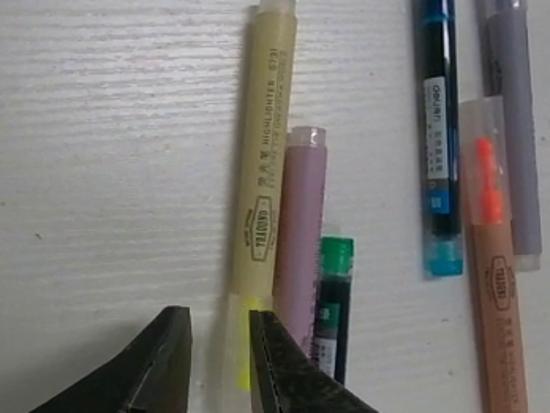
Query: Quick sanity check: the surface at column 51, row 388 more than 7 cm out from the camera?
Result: Yes.
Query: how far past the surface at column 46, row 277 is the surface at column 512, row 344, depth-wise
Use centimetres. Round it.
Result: 4
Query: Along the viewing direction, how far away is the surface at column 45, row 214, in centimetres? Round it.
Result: 15
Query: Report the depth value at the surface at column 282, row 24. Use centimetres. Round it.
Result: 17
